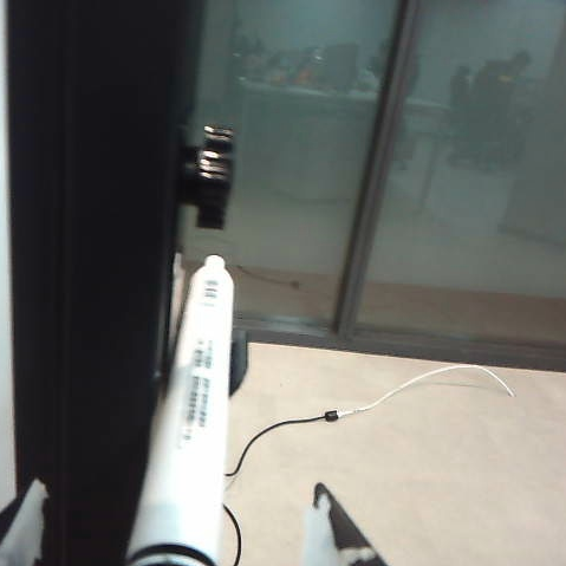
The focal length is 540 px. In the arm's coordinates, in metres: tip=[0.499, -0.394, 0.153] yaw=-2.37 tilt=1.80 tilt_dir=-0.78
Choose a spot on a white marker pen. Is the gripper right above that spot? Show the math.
White marker pen: pixel (189, 408)
Going straight down, the gripper lands at: (179, 490)
Error right in the image ≈ -0.001 m
Error up in the image ≈ 0.018 m
Image right, in the arm's axes = (cos(yaw), sin(yaw)) = (cos(-2.37), sin(-2.37)) = (-0.717, -0.697)
Image up, in the arm's axes = (-sin(yaw), cos(yaw)) = (0.697, -0.717)
Move = error right × image right + error up × image up = -0.001 × (-0.717, -0.697) + 0.018 × (0.697, -0.717) = (0.013, -0.012) m
Target = tip + move = (0.499, -0.394) + (0.013, -0.012) = (0.512, -0.406) m
Distance to move = √(0.013² + (-0.012)²) = 0.018 m
Lined up (within 0.02 m)? 0.018 < 0.02, so yes
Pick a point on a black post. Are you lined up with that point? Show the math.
Black post: pixel (95, 272)
Going straight down, the gripper lands at: (179, 490)
Error right in the image ≈ -0.022 m
Error up in the image ≈ 0.024 m
Image right, in the arm's axes = (cos(yaw), sin(yaw)) = (cos(-2.37), sin(-2.37)) = (-0.717, -0.697)
Image up, in the arm's axes = (-sin(yaw), cos(yaw)) = (0.697, -0.717)
Move = error right × image right + error up × image up = -0.022 × (-0.717, -0.697) + 0.024 × (0.697, -0.717) = (0.033, -0.002) m
Target = tip + move = (0.499, -0.394) + (0.033, -0.002) = (0.532, -0.396) m
Distance to move = √(0.033² + (-0.002)²) = 0.033 m
Lined up (within 0.02 m)? 0.033 ≥ 0.02, so no
